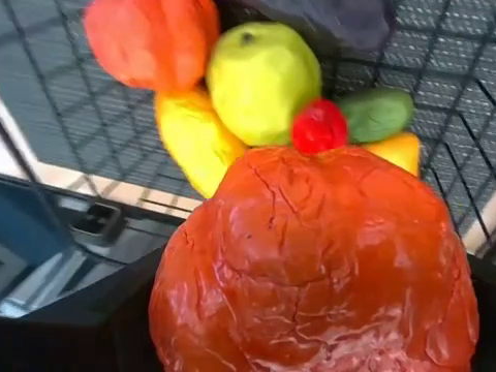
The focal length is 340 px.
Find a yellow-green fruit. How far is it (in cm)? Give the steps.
Position in the image: (264, 67)
Edges: (228, 127), (294, 31)
Apparent span = √((294 − 228)² + (127 − 31)²) = 116 px
Physical span ≈ 6.7 cm
Depth = focal length × physical span ÷ apparent span = 340 × 6.7 ÷ 116 = 19.6 cm
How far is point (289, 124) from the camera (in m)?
0.20
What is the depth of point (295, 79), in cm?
18.5
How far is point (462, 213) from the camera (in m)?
0.29
